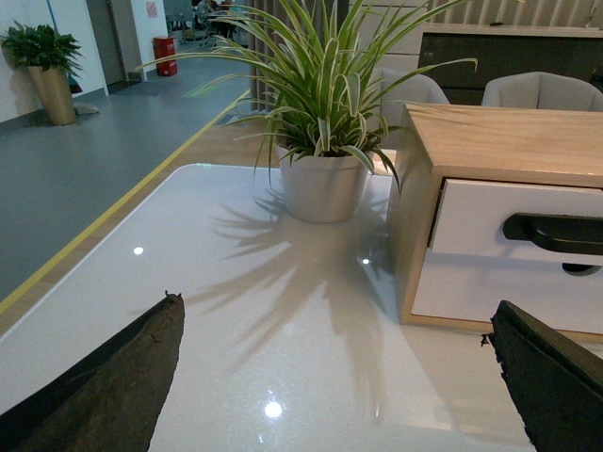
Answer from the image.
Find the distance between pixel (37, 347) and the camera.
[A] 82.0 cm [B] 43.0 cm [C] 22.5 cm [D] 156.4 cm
[B] 43.0 cm
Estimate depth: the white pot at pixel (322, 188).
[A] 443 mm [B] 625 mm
[B] 625 mm
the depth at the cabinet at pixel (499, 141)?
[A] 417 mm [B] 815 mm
[A] 417 mm
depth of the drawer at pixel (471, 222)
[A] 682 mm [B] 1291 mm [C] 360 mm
[C] 360 mm
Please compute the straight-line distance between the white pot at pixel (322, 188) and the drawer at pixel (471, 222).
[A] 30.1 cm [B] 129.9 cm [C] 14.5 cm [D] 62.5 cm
[A] 30.1 cm
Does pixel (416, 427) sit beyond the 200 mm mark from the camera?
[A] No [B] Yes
[B] Yes
